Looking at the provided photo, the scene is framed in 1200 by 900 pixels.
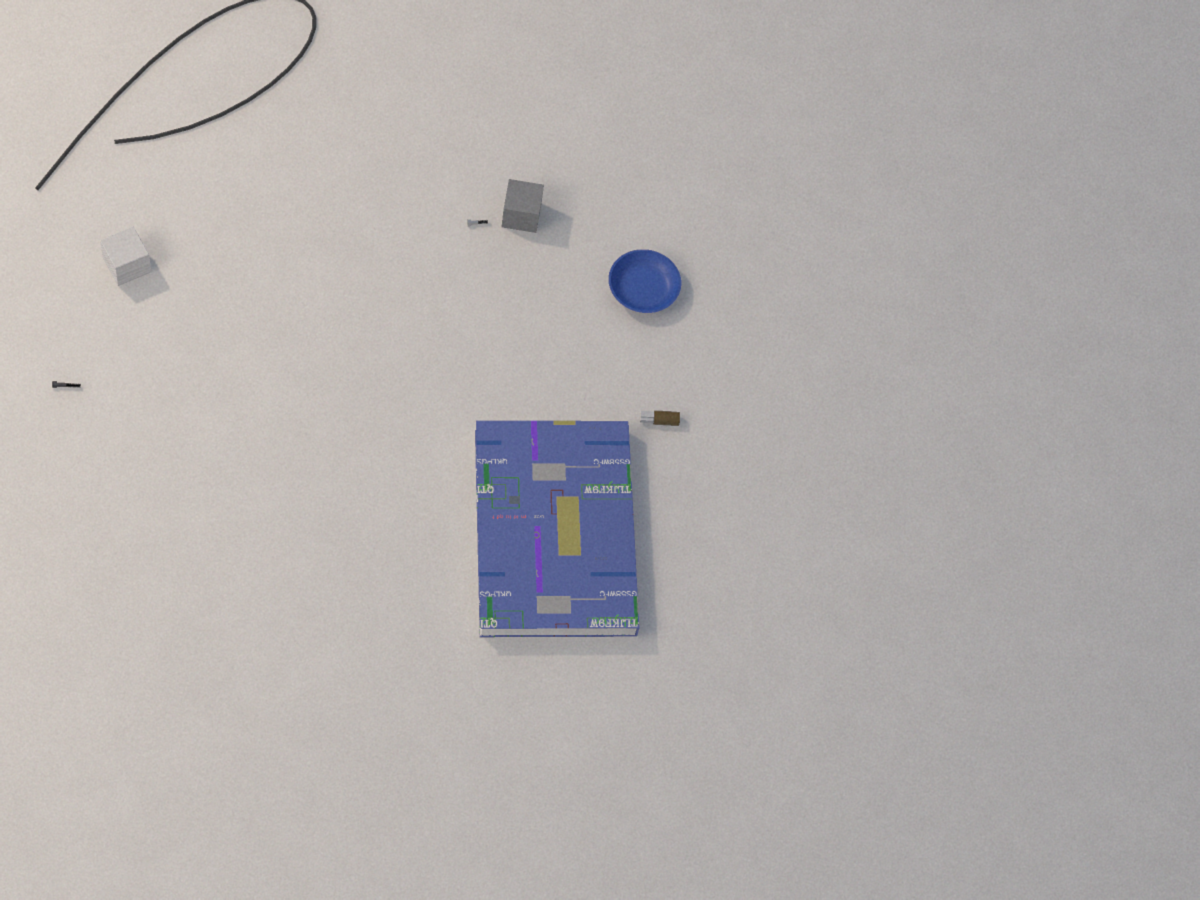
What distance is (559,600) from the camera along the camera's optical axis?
278.1 centimetres

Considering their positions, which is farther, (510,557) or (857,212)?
(857,212)

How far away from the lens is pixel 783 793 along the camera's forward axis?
273.4 centimetres

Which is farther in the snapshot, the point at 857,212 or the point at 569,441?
the point at 857,212

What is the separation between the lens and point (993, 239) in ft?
10.051

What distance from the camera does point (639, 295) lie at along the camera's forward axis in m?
2.981

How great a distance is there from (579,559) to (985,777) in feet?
1.612

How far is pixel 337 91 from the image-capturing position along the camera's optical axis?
3071mm

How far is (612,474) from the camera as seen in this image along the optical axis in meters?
2.853

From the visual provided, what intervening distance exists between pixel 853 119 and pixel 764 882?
0.958 metres

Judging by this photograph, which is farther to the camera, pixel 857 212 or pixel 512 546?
pixel 857 212

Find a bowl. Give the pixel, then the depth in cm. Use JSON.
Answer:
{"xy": [644, 281], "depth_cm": 298.9}

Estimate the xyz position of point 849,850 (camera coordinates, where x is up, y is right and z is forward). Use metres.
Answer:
(-0.418, 0.260, 2.712)

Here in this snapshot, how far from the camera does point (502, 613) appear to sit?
9.082ft

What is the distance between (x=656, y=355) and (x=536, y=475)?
219 mm

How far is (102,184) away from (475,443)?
53.6 centimetres

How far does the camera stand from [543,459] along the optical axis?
285.4cm

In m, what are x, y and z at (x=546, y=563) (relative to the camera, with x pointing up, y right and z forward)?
(-0.122, -0.058, 2.799)
